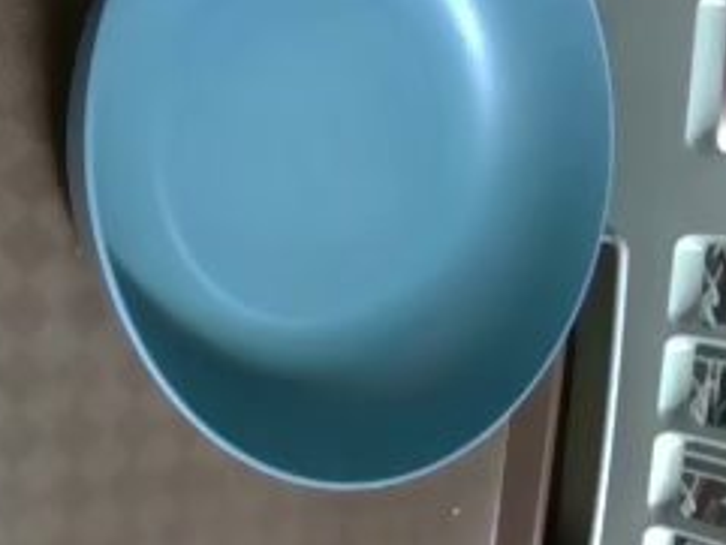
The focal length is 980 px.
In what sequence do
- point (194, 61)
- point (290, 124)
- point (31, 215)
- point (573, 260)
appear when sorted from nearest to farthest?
point (31, 215) → point (194, 61) → point (290, 124) → point (573, 260)

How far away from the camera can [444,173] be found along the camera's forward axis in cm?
36.1

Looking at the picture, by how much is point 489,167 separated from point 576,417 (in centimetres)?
12.1

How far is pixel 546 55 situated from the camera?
1.144 ft

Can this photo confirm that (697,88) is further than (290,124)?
Yes

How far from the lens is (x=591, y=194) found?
35.1 centimetres

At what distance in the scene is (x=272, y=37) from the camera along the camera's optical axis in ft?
1.035

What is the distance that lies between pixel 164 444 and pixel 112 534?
0.030 metres

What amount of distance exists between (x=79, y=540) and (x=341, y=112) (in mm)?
159

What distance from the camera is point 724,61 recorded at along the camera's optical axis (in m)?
0.375

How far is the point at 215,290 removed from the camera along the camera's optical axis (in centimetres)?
31.2

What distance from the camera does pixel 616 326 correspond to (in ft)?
1.310

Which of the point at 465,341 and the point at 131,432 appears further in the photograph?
the point at 465,341

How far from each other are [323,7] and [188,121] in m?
0.064

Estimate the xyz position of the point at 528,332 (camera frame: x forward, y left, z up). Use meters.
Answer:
(0.346, -0.060, -0.022)

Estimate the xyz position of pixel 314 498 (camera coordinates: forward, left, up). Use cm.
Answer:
(34.9, 1.6, -8.0)

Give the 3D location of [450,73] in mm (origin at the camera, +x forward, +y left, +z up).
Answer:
(356, -32, 72)

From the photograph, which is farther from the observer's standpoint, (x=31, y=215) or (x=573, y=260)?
(x=573, y=260)

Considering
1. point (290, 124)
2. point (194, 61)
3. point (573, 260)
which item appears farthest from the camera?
point (573, 260)

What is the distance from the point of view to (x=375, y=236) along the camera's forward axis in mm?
350

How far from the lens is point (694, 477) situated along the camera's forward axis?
0.382 metres

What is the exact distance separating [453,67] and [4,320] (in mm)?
177

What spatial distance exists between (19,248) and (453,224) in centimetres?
15.5
